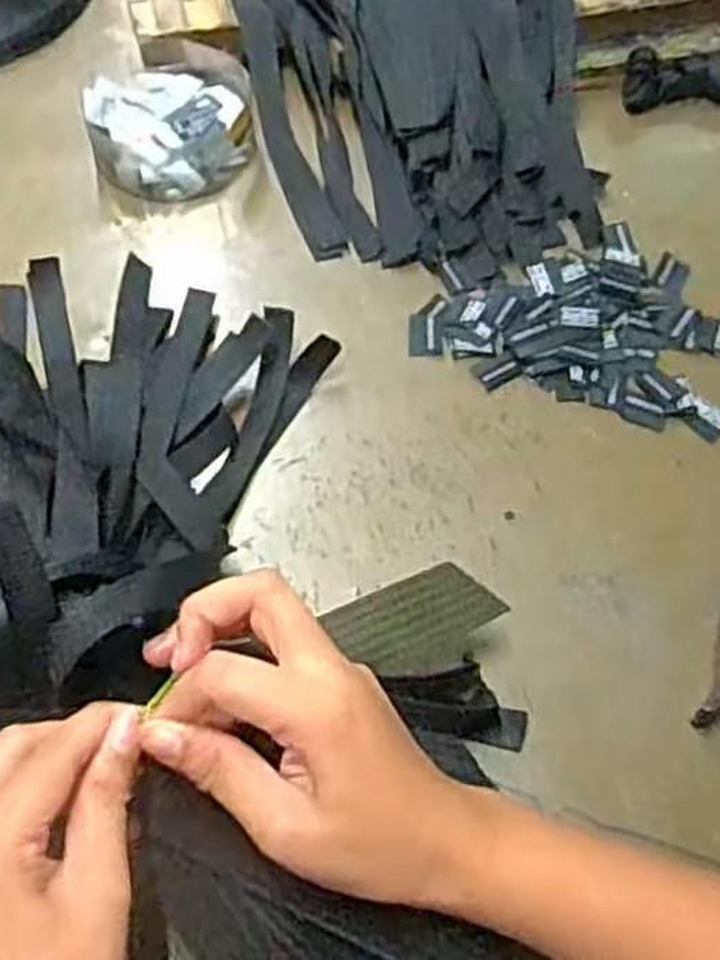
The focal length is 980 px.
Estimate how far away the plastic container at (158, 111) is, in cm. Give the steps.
Edge pixels: (84, 121), (252, 121)
True span ≈ 10.3 cm
Span in the image = 252 - 84 = 168 px
Depth = focal length × true span / span in the image = 980 × 10.3 / 168 = 60.1 cm
